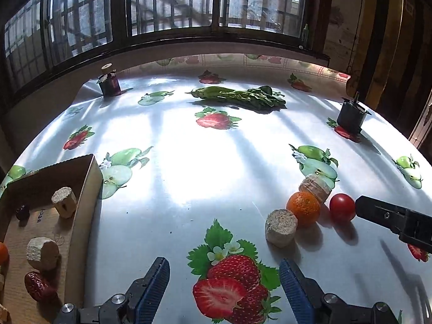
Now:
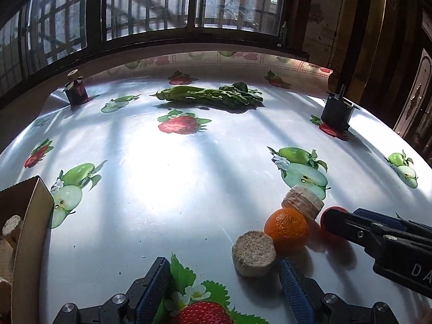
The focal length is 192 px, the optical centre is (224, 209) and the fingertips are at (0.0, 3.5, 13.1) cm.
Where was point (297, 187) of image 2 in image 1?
[310, 175]
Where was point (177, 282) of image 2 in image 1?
[218, 239]
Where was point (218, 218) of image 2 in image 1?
[250, 195]
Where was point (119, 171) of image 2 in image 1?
[164, 156]
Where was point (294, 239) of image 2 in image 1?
[308, 215]
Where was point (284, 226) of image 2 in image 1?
[300, 205]
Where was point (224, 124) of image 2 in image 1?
[252, 122]
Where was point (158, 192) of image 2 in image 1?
[201, 174]
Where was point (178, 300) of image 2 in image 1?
[218, 252]
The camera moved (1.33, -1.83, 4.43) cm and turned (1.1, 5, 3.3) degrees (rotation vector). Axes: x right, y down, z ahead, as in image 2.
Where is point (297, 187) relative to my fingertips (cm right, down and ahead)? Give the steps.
Same point in image 1: (310, 175)
Lens distortion: too large to triangulate
Depth ≈ 14.8 cm
Right of the camera ≈ 5.9 cm
Down from the camera ≈ -1.8 cm
Offset = (right, down, depth) − fingertips = (5.9, -1.8, 14.8) − (0.0, 3.5, 13.1) = (5.9, -5.3, 1.7) cm
Between the fingers? no
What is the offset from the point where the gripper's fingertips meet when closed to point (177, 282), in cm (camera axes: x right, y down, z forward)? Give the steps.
Same point in image 1: (218, 239)
Lens distortion: too large to triangulate
Depth ≈ 11.8 cm
Right of the camera ≈ -3.2 cm
Down from the camera ≈ 4.9 cm
Offset = (right, down, depth) − fingertips = (-3.2, 4.9, 11.8) − (0.0, 3.5, 13.1) = (-3.2, 1.4, -1.3) cm
Between the fingers? maybe
